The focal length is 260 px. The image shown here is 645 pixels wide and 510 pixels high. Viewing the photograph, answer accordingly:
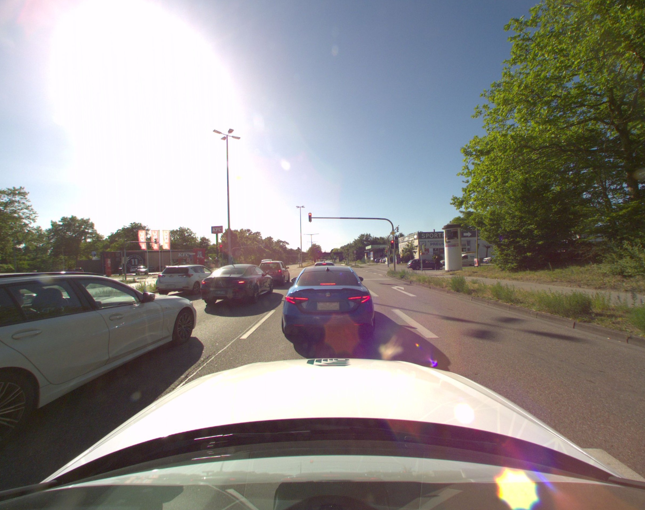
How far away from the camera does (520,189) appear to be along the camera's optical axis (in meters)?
13.8

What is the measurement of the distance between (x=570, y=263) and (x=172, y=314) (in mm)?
16850

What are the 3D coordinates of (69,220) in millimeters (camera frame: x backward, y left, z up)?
(-79075, 75962, 10325)

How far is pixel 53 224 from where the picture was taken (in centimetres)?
7808

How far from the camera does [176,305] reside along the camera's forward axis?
474cm

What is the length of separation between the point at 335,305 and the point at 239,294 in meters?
5.12

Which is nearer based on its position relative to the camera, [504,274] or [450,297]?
[450,297]

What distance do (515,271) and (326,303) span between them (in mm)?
15139

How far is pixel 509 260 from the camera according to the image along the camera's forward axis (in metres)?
16.4

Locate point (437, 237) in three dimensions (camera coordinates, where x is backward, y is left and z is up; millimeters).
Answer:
(-54663, -24198, 3571)

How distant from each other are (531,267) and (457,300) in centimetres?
788

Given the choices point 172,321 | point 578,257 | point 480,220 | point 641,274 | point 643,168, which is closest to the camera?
point 172,321

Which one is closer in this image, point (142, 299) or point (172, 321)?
point (142, 299)

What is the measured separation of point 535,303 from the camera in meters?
6.80

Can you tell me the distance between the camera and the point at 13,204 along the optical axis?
68.5 ft

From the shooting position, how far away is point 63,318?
2.78 m

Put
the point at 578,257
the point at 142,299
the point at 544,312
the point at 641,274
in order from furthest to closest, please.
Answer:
1. the point at 578,257
2. the point at 641,274
3. the point at 544,312
4. the point at 142,299

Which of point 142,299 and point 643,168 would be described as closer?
point 142,299

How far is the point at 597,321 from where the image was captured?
214 inches

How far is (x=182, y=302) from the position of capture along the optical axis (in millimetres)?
4921

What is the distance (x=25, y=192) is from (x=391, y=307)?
31.5m

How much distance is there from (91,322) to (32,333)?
587 millimetres

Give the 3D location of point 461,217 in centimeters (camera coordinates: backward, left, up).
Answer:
(-7975, -4272, 1129)
